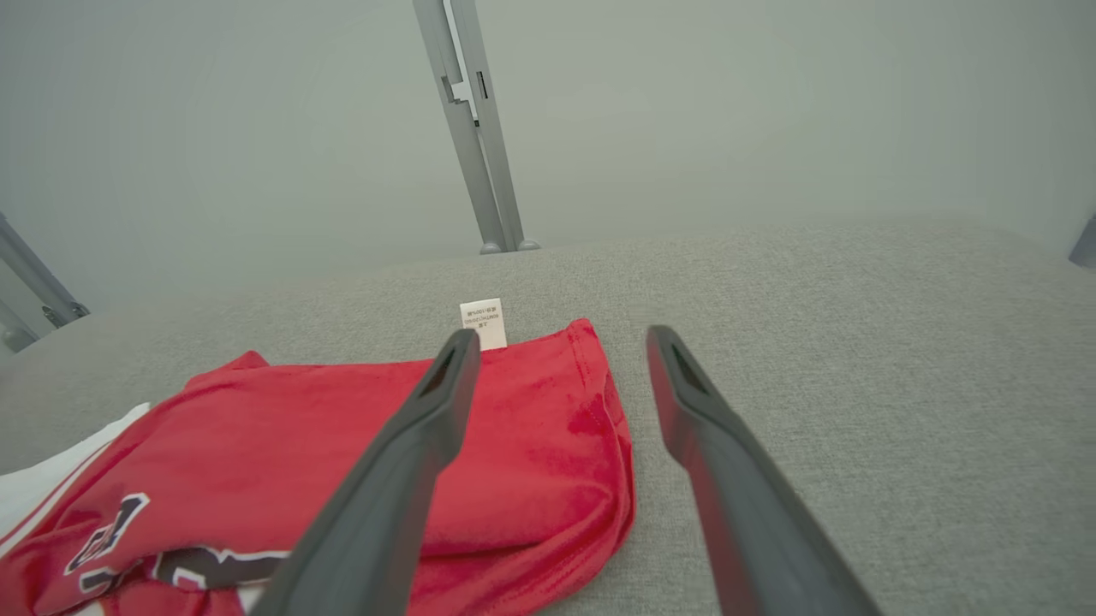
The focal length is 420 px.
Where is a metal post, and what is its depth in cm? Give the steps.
Location: (474, 156)
Edges: (449, 131), (498, 118)
Size in the image = √((498 − 449)² + (131 − 118)²) = 51 px
True size ≈ 7.9 cm
Depth = focal length × true size / size in the image = 420 × 7.9 / 51 = 65.1 cm
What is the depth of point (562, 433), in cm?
21.5
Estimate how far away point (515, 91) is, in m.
0.595
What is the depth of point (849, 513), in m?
0.172
